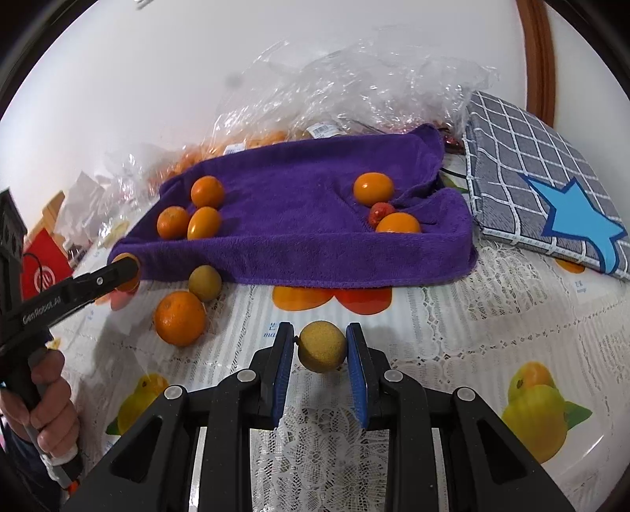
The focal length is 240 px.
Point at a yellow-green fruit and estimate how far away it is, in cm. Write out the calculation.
Position in the image: (322, 347)
Opposite edges: (322, 320), (322, 373)
Apparent size = 373 - 320 = 53 px
True size: about 2.5 cm
Depth = focal length * true size / apparent size = 240 * 2.5 / 53 = 11.3 cm
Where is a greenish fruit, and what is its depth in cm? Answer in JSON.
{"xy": [205, 282], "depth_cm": 16.3}
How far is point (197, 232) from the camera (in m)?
0.20
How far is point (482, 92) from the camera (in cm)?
25.1
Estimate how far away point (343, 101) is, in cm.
31.4
